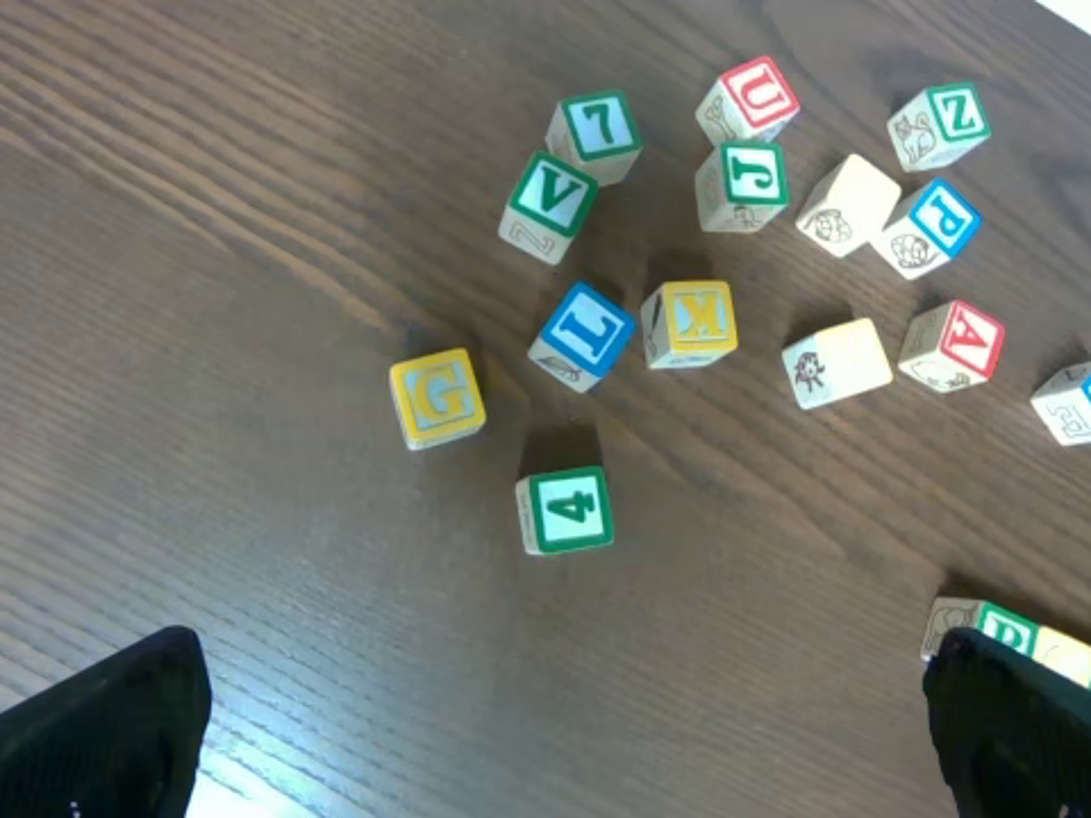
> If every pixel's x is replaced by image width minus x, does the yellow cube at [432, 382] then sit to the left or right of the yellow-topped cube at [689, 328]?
right
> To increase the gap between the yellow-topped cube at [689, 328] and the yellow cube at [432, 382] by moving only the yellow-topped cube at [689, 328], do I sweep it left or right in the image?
right
